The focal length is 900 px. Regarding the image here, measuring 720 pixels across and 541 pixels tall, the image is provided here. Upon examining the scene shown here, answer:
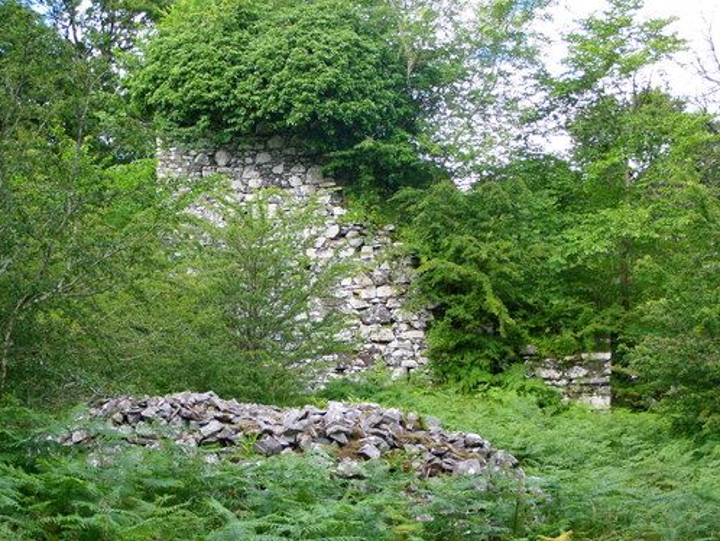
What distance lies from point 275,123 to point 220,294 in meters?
5.49

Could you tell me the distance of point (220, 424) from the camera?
7833mm

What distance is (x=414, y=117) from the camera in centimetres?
1782

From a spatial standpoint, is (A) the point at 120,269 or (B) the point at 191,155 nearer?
(A) the point at 120,269

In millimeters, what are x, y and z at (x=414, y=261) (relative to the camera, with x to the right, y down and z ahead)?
(1027, -176, 17200)

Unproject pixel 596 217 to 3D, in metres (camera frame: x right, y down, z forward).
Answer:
(4.15, -0.92, 16.06)

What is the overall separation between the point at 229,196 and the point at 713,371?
8870 mm

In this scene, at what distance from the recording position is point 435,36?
18147mm

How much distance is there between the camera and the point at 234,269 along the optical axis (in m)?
12.3

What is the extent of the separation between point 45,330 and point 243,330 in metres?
6.05

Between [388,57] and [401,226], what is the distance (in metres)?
3.25

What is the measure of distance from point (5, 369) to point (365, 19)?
1307cm

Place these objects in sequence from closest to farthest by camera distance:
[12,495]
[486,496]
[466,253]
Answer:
[12,495] → [486,496] → [466,253]

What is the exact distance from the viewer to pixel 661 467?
7811mm

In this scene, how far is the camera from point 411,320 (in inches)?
663

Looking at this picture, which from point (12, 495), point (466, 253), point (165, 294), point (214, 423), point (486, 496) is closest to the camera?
point (12, 495)

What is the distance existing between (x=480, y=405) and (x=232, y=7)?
9.00 m

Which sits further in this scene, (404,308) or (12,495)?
(404,308)

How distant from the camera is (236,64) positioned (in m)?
16.6

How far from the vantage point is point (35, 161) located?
646 centimetres

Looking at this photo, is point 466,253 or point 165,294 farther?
point 466,253

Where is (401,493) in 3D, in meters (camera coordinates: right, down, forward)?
(0.29, 1.55, 6.23)

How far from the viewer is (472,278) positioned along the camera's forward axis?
52.8 ft
